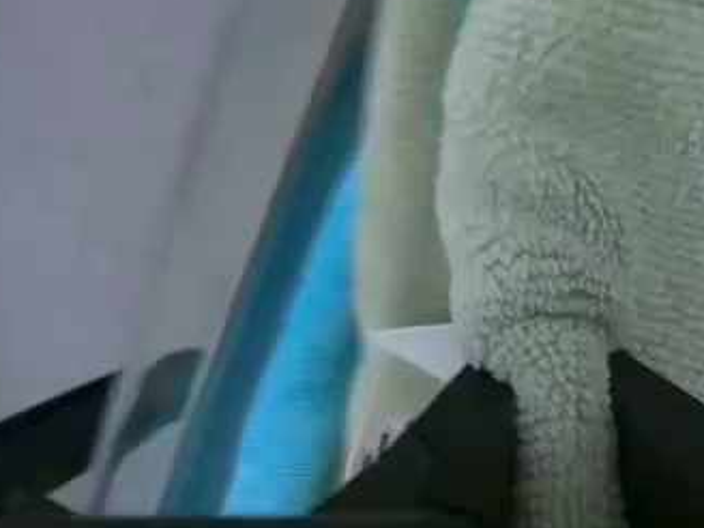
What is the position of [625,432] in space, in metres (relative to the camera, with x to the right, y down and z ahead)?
(0.032, 0.020, 0.076)

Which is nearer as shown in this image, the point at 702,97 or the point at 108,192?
the point at 702,97

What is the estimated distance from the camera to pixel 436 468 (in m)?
0.07

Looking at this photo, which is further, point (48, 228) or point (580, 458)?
point (48, 228)

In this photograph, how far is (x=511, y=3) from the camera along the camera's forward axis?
10.8 cm

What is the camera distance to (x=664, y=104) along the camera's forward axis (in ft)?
0.35

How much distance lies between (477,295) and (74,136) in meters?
1.26

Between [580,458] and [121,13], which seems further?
[121,13]

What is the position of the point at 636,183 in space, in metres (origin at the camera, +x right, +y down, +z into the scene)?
(0.046, -0.013, 0.107)

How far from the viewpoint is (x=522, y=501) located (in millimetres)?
78

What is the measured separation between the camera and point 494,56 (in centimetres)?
10.8

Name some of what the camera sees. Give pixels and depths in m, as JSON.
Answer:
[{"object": "bright blue towel", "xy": [286, 402], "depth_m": 0.176}]

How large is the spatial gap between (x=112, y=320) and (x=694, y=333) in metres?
1.26

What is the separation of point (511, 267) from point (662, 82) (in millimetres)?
44

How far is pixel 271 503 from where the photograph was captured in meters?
0.18

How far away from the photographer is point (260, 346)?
184 mm

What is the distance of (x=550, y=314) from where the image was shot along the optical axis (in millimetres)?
92
